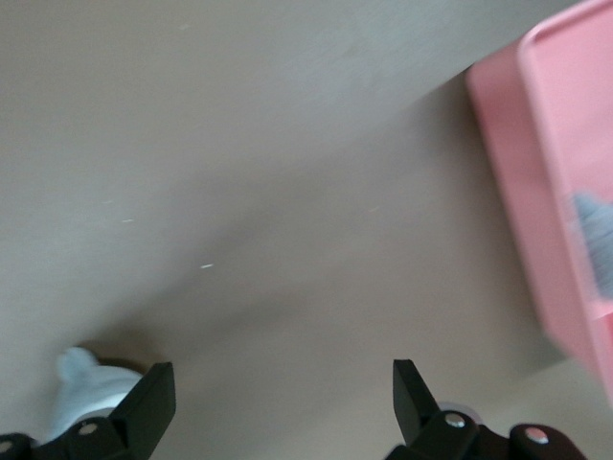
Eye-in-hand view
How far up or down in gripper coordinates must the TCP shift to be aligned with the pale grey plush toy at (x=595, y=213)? The gripper should go 5.7 cm up.
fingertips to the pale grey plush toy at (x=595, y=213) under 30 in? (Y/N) Y
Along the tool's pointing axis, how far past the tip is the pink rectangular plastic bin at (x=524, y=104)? 11.1 cm or so.
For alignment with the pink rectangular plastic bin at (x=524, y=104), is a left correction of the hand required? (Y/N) N
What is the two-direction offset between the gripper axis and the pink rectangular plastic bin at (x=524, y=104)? Move 16.4 cm right and 13.7 cm up.
